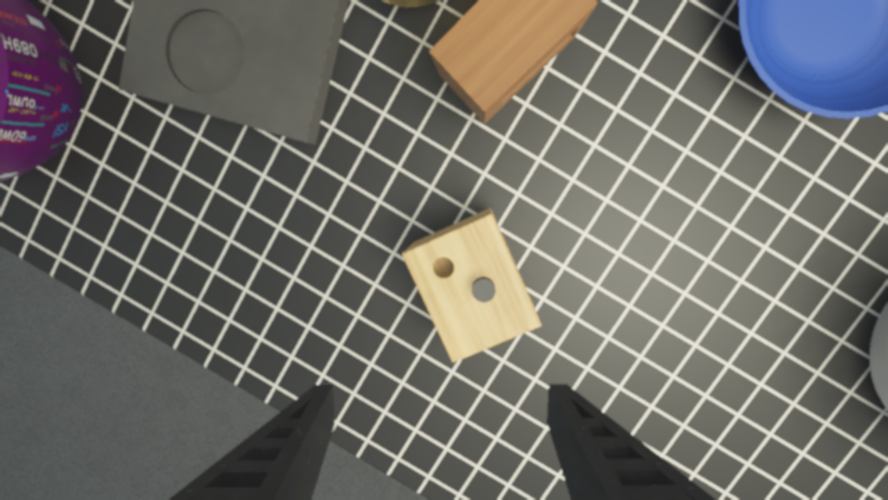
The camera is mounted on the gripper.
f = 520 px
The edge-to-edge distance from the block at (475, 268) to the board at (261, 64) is 79 mm.
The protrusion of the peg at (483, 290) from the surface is 7 mm.
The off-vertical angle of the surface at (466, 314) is 90°.
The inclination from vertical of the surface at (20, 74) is 1°.
